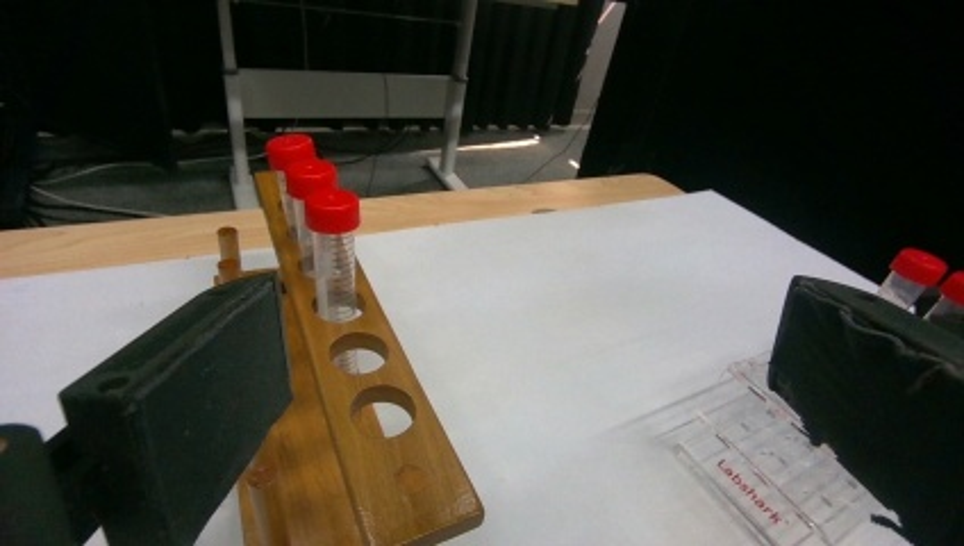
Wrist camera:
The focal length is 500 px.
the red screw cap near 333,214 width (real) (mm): 20
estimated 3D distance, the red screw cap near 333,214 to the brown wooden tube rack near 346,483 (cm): 9.4
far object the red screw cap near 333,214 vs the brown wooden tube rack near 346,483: red screw cap
